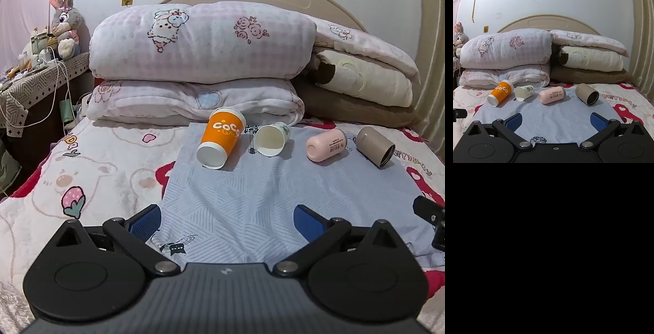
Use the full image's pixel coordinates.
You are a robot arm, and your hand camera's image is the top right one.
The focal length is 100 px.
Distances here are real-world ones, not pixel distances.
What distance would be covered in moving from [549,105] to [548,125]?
12.4 cm

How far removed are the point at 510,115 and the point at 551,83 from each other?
39.8 cm

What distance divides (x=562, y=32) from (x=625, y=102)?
24.32 inches

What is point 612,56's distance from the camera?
676 mm

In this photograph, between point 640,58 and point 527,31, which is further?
point 640,58

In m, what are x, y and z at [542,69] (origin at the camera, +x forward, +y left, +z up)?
(0.621, 0.064, 0.068)

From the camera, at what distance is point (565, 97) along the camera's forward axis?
526mm

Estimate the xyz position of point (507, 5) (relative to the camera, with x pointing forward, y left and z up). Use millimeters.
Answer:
(929, 541, 920)

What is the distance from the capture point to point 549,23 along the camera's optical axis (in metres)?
0.98

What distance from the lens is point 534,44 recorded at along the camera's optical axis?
53.6 centimetres

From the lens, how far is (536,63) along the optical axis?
625 mm

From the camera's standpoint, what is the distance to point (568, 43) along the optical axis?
2.202ft

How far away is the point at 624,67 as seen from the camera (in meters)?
1.17

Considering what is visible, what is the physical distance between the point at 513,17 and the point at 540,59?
0.83 meters

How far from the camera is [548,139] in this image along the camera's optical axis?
11.15 inches

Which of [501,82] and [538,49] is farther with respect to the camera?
[538,49]

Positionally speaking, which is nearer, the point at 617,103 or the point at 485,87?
the point at 617,103
